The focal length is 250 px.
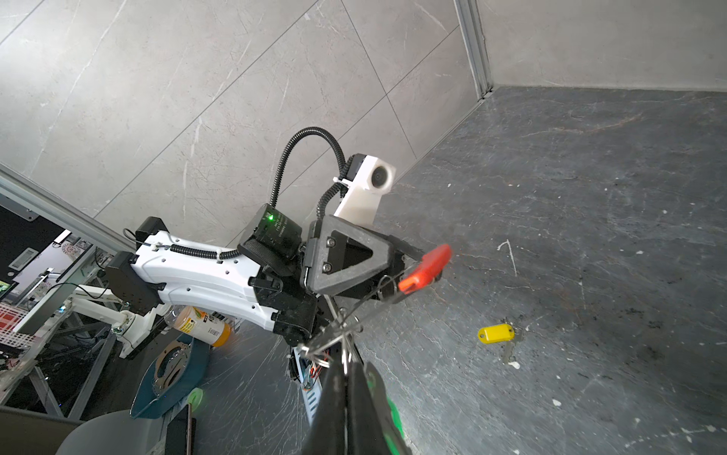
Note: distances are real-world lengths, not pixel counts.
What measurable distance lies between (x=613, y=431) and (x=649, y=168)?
361 millimetres

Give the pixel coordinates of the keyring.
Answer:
(427,267)

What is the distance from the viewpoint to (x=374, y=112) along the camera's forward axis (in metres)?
0.719

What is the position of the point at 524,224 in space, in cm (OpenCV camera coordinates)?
(31.5, -0.5, 45.0)

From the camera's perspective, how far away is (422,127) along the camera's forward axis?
0.791 m

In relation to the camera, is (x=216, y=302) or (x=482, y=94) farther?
(x=482, y=94)

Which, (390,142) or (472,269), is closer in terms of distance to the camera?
(472,269)

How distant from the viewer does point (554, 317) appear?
351mm

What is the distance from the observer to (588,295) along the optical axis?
344 mm

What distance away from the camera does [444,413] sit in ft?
1.172

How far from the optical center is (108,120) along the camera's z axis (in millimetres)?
529

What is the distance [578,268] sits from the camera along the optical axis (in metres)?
0.368

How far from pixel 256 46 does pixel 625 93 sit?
2.475 ft

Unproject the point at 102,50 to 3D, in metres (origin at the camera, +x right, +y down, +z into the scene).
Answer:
(-0.466, -0.317, 0.486)

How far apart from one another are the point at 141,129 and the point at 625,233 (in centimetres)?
88.9

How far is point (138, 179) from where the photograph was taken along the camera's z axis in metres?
0.589

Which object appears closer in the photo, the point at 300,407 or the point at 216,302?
the point at 216,302

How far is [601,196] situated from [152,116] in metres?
0.861
